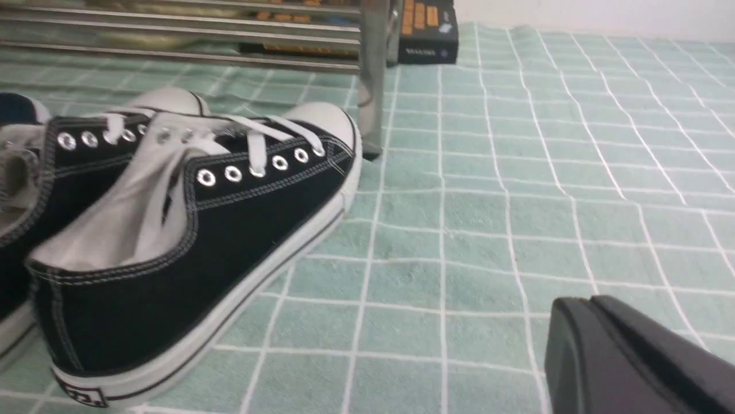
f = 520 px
Input: Which of the spot at pixel (499, 31) and the spot at pixel (190, 387) is at the front, depth-wise?
Output: spot at pixel (190, 387)
Input: What distance separates the spot at pixel (456, 319) from the camera (centimeters)? Digits only.
Output: 30.5
Input: Could you estimate how far the spot at pixel (212, 313) is from the camera (centimeters)? Digits only.
Output: 27.2
